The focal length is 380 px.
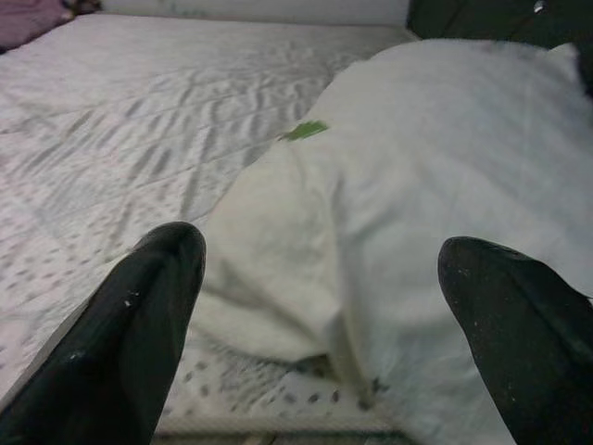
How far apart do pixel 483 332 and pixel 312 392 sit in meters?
0.22

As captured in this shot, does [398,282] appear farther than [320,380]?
No

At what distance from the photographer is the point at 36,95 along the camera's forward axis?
70.2 centimetres

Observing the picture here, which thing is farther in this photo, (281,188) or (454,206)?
(281,188)

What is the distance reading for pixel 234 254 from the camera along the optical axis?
0.28 m

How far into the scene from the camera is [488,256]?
83 mm

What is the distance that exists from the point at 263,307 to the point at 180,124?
454mm

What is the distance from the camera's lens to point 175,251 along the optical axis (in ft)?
0.27

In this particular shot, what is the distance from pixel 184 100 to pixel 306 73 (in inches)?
12.22

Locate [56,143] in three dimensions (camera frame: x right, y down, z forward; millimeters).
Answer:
(-363, -118, 559)

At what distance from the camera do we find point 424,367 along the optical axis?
0.731 ft

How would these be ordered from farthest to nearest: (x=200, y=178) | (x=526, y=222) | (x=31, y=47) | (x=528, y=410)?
(x=31, y=47)
(x=200, y=178)
(x=526, y=222)
(x=528, y=410)

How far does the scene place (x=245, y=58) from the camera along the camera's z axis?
94.7 cm

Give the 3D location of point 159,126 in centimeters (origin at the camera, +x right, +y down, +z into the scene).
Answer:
(-23.2, -15.8, 61.9)

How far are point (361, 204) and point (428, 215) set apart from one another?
0.04 meters

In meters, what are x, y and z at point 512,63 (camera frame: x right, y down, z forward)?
(0.227, -0.169, 0.400)

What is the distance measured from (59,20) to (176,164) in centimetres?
96.2

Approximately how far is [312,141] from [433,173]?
0.10 m

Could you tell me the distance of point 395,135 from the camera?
0.28 meters

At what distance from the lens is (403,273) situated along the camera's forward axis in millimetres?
227

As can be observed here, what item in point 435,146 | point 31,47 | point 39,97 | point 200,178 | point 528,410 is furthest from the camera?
point 31,47

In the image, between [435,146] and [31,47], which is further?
[31,47]

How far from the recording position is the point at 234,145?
22.91 inches
